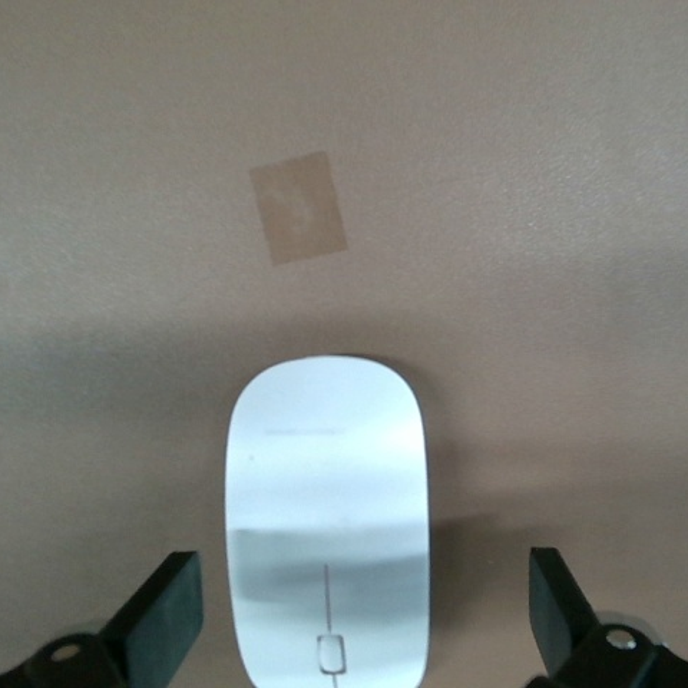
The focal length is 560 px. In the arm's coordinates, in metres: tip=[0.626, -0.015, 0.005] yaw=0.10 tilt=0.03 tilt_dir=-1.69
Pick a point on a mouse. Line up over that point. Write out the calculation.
Mouse: at (327, 452)
Going straight down, the gripper lands at: (368, 560)
Gap right in the image ≈ -0.011 m
Gap up in the image ≈ 0.034 m
Image right, in the arm's axes = (cos(yaw), sin(yaw)) = (cos(0.10), sin(0.10)) = (0.995, 0.100)
Image up, in the arm's axes = (-sin(yaw), cos(yaw)) = (-0.100, 0.995)
Move = gap right * image right + gap up * image up = -0.011 * (0.995, 0.100) + 0.034 * (-0.100, 0.995) = (-0.014, 0.033) m
New position = tip + move = (0.626, -0.015) + (-0.014, 0.033) = (0.612, 0.018) m
Distance to move = sqrt((-0.014)^2 + 0.033^2) = 0.036 m
Lined up before the move (within 0.02 m)? 0.036 >= 0.02, so no
